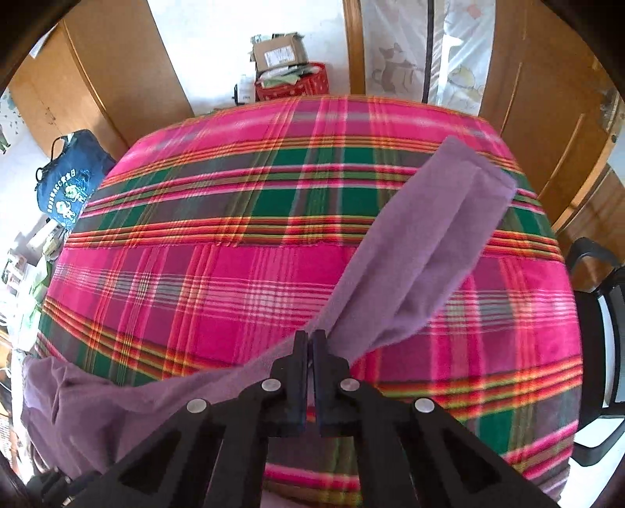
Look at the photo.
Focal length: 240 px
Operator: Distance, point (116, 282) to point (478, 391), in m? Roughly is fine. Leave out the unit.
Robot: 0.36
Operator: Of the purple garment located at (425, 242) and the red basket located at (297, 84), which has the smaller depth?
Robot: purple garment
Operator: What's the camera depth reading for point (422, 310), in m? Roughly is fine. Leave out the unit.
Robot: 0.15
Operator: How far back from point (291, 442) is point (116, 282) along the optical axis, in m? Roughly is fine. Leave out the unit.
Robot: 0.08
Operator: How far does point (168, 318) lie from the point of view of this shot, in m? Roughly is fine. Leave out the unit.
Robot: 0.18
Operator: Which is further off, point (456, 279) or point (316, 336)?
Robot: point (456, 279)
